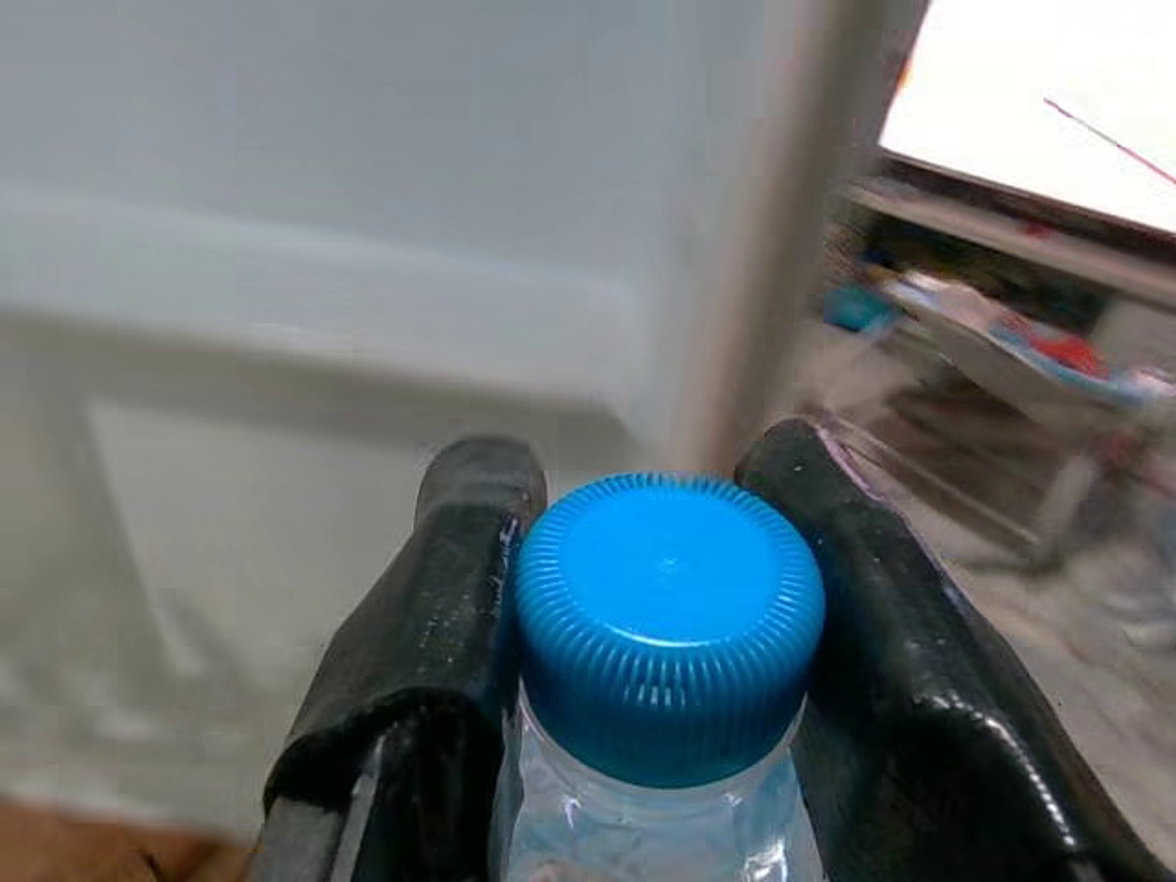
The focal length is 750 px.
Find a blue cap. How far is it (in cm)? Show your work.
Location: (671, 598)
Endpoints: (669, 474), (669, 787)
Apparent span = 787 - 474 = 313 px
Actual span ≈ 3.0 cm
Distance from the camera = focal length · actual span / apparent span = 750 · 3.0 / 313 = 7.2 cm
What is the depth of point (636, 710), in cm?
6.3
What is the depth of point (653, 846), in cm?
8.1
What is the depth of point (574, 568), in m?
0.070
